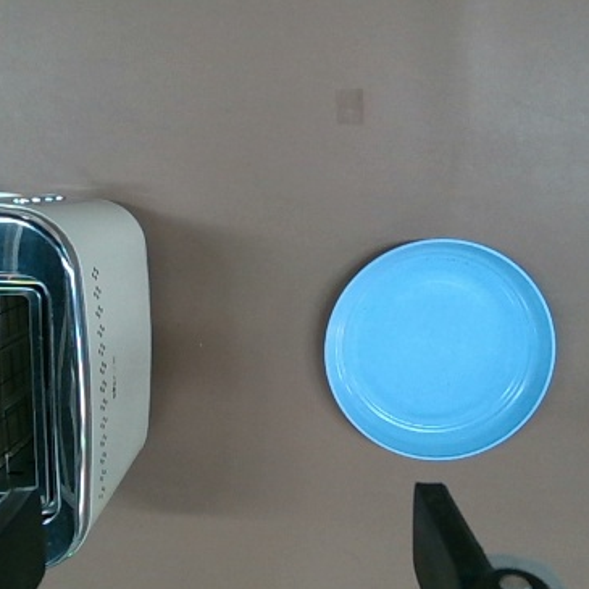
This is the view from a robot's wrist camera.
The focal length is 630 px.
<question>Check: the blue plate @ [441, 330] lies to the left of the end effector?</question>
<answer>nope</answer>
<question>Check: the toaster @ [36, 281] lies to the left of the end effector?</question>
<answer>yep</answer>
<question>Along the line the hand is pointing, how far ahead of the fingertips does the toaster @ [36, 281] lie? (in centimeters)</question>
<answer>Still 22.6 cm.</answer>
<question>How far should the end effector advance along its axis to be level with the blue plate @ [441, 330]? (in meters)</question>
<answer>0.390 m forward.</answer>
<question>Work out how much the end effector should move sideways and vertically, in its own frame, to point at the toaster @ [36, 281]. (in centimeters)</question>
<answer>It's 13.7 cm left and 3.1 cm up in the gripper's frame.</answer>
